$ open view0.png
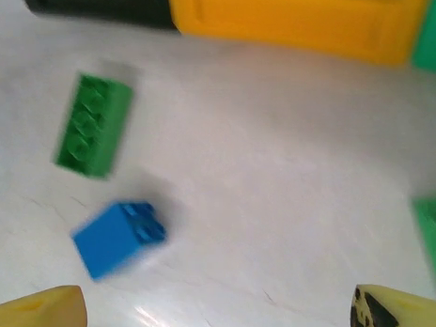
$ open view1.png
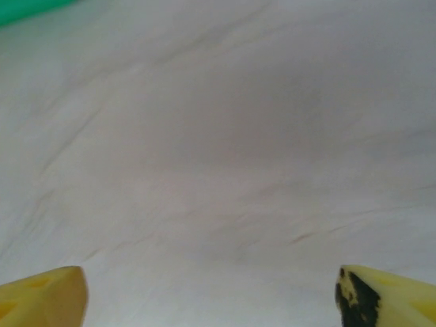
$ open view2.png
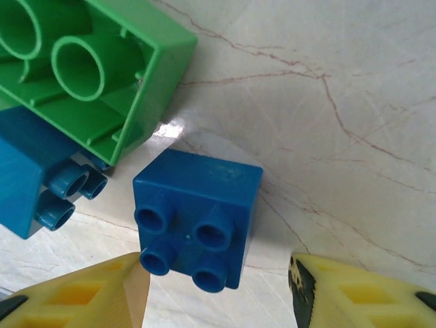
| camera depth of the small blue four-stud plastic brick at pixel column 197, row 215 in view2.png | 6.8 cm |
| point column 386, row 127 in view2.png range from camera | 6.3 cm |
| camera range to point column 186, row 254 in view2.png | 7.6 cm |
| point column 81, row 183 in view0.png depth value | 25.9 cm |
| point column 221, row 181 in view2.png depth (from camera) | 7.1 cm |
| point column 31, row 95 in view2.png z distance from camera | 6.3 cm |
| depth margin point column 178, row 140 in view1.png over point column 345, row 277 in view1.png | 11.5 cm |
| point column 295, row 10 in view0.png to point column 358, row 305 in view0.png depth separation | 8.6 cm |
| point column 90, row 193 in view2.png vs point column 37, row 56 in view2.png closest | Point column 37, row 56 in view2.png |
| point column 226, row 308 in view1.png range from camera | 18.9 cm |
